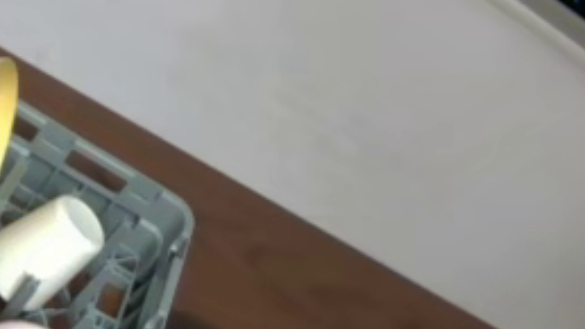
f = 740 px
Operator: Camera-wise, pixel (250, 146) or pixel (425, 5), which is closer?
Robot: Pixel (425, 5).
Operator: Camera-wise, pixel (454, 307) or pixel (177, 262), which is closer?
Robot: Pixel (177, 262).
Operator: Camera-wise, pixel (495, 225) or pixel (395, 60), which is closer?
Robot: Pixel (395, 60).
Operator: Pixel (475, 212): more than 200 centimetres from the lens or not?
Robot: No.
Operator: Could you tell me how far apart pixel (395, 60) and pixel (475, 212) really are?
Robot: 24.1 centimetres.
